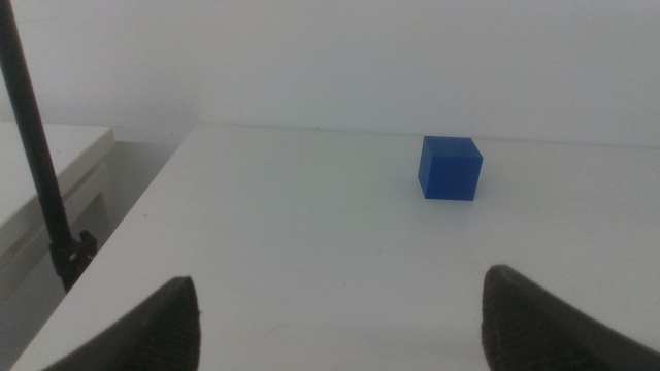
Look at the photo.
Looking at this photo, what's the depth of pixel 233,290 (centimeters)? Approximately 36.4 centimeters
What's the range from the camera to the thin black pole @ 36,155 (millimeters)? Approximately 429 millimeters
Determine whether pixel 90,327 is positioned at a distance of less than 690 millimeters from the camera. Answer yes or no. Yes
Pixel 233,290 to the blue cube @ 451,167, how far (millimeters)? Approximately 242 millimeters
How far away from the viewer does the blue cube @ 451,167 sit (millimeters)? Approximately 467 millimeters
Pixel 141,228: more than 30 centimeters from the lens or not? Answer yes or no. Yes
